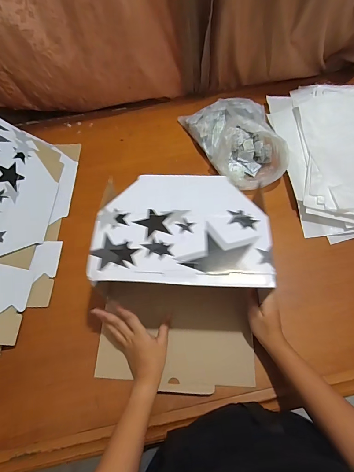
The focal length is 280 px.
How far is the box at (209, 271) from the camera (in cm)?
47.2
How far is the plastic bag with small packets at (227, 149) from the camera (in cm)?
65.8
